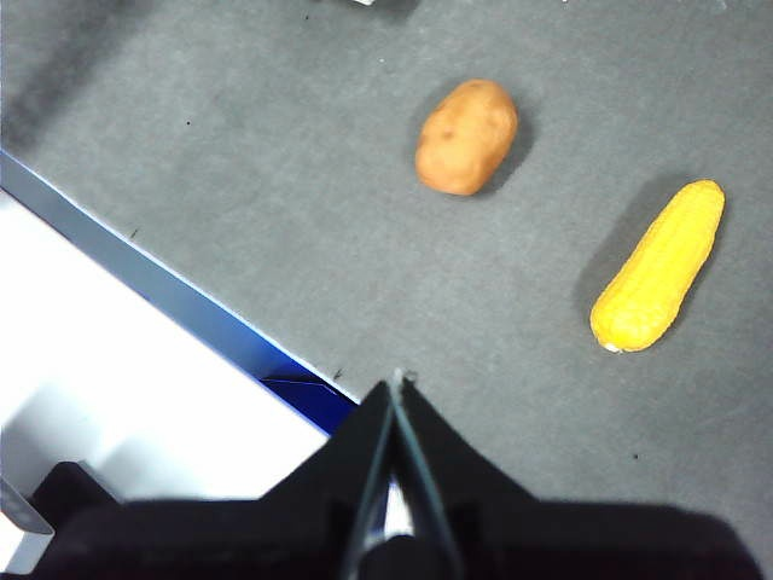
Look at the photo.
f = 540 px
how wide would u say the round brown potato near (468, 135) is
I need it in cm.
roughly 6.3 centimetres
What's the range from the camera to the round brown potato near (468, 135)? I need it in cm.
About 37.8 centimetres.
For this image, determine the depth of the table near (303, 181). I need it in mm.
452 millimetres, roughly.
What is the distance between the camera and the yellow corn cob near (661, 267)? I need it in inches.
The camera is 13.5 inches from the yellow corn cob near (661, 267).
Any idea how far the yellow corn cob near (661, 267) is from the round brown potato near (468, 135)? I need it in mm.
approx 153 millimetres
